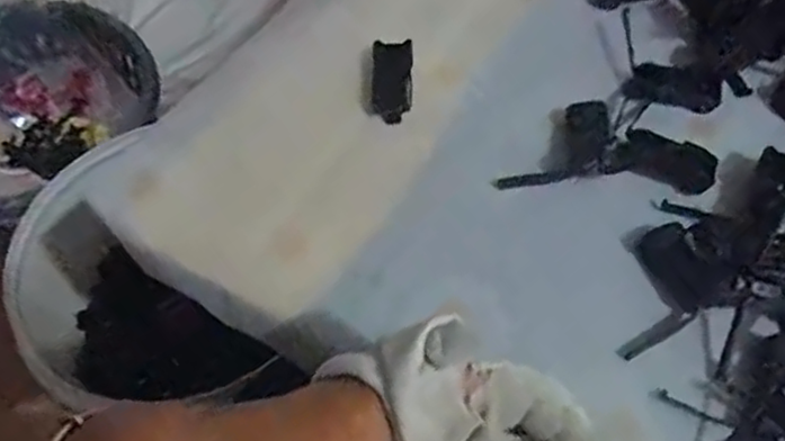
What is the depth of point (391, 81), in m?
0.405
